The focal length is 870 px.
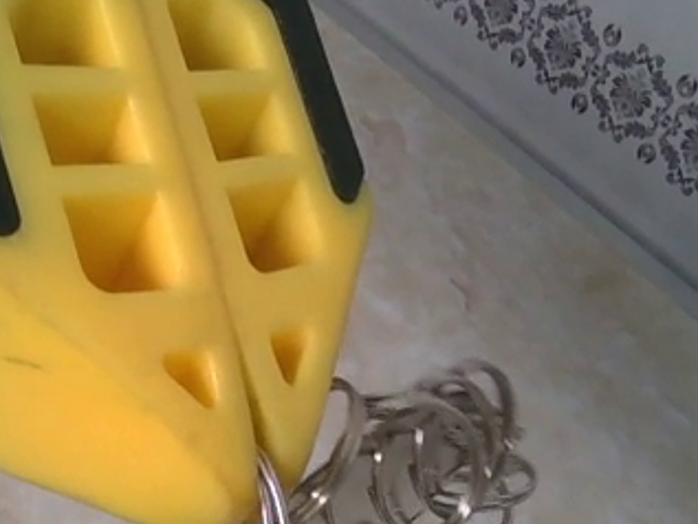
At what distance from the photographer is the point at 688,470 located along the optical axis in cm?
51.4

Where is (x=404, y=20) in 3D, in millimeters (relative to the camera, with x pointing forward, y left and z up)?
(744, -42, 196)

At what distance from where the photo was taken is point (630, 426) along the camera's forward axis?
52.8cm

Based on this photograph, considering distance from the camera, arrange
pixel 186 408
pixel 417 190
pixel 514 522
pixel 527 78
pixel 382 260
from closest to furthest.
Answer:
pixel 186 408, pixel 514 522, pixel 382 260, pixel 417 190, pixel 527 78

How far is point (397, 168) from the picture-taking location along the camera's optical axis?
641mm

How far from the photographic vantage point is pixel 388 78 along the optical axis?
0.71 metres

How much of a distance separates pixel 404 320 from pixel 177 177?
46.9cm

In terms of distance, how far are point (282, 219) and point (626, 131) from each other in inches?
22.30

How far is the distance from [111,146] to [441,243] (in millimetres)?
516

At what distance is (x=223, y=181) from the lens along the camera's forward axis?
93mm

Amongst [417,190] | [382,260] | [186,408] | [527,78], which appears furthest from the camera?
[527,78]

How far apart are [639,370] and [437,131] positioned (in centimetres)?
23.2

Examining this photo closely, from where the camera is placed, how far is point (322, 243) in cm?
9.9

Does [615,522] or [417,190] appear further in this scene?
[417,190]

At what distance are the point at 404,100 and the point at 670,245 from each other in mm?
220

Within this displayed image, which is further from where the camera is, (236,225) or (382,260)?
(382,260)

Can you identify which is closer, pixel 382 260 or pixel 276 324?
pixel 276 324

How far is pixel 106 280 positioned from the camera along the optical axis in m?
0.09

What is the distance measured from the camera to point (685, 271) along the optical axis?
0.62m

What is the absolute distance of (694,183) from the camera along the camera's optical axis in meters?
0.61

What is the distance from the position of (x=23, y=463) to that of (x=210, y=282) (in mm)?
29

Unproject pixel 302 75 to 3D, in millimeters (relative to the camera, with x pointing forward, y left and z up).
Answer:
(107, 6, 22)

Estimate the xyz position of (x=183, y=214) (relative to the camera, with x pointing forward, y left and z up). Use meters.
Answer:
(0.087, 0.017, 0.005)
